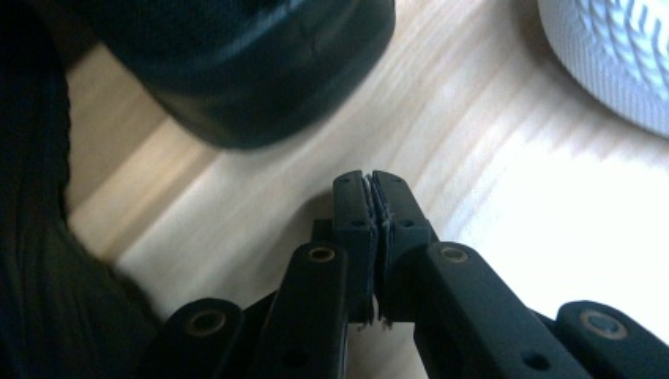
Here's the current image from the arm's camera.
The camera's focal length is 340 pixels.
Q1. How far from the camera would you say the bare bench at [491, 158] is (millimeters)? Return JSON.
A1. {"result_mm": 114}

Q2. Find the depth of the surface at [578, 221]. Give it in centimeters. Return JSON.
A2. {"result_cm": 10.6}

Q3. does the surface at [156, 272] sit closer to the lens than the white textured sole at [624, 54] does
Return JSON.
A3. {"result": false}

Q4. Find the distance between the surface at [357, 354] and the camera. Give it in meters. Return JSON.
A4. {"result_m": 0.106}

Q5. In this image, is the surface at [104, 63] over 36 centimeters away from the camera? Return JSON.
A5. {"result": false}

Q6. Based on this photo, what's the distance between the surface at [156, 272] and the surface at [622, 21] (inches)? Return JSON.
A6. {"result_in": 6.2}

